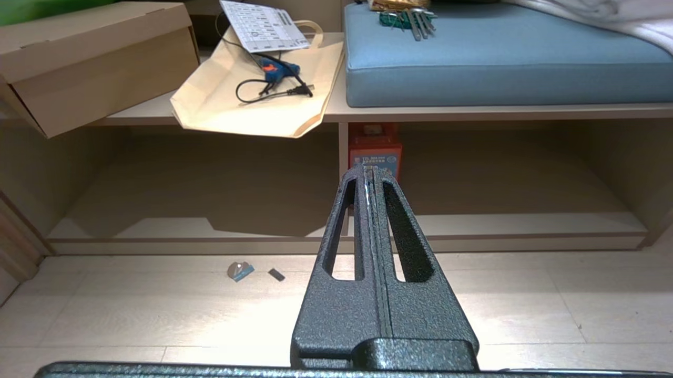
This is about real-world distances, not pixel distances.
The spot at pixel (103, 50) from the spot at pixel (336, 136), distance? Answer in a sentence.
The distance from the spot at pixel (103, 50) to the spot at pixel (336, 136) is 70.1 cm.
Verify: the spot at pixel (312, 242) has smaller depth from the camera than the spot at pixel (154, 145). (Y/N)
Y
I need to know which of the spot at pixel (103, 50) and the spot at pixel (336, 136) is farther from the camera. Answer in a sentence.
Seen from the camera, of the spot at pixel (103, 50) and the spot at pixel (336, 136) the further one is the spot at pixel (336, 136).
